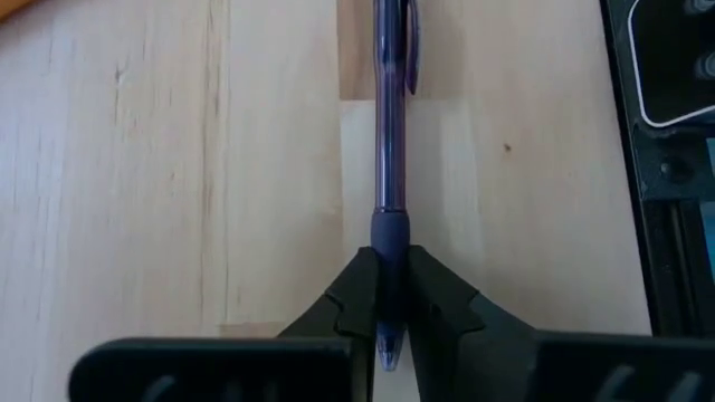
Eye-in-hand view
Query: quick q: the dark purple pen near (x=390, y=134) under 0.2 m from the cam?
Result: yes
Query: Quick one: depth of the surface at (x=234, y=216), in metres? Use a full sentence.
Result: The distance between the lens and the surface at (x=234, y=216) is 0.109 m.
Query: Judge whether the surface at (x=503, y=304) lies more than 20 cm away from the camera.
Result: no
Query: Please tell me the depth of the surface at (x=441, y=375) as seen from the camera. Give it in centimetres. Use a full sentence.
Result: The z-distance from the camera to the surface at (x=441, y=375) is 7.2 cm.
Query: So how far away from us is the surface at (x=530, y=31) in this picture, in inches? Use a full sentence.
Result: The surface at (x=530, y=31) is at a depth of 4.6 in.
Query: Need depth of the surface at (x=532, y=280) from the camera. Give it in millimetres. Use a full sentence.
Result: The camera sees the surface at (x=532, y=280) at a depth of 109 mm.
